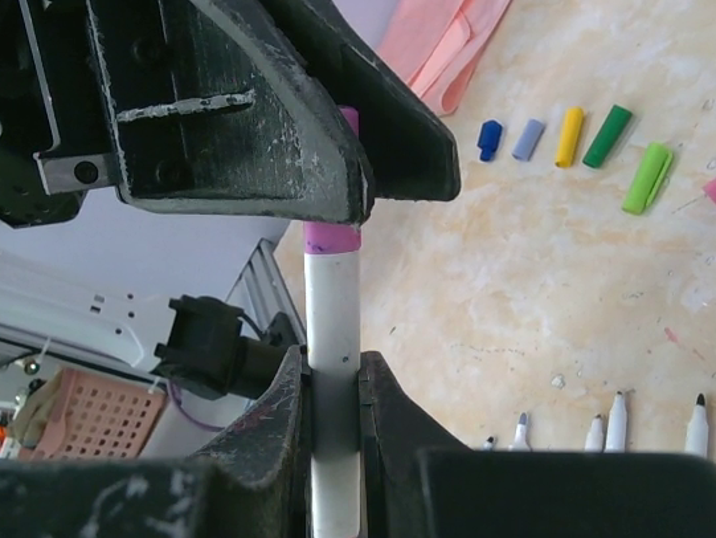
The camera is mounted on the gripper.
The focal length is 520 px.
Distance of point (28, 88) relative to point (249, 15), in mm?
155 millimeters
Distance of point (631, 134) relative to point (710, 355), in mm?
152 millimeters
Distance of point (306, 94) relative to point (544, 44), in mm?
406 millimeters
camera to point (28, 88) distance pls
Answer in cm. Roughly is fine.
21 centimeters
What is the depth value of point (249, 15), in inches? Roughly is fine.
4 inches
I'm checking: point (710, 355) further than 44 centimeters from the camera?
no
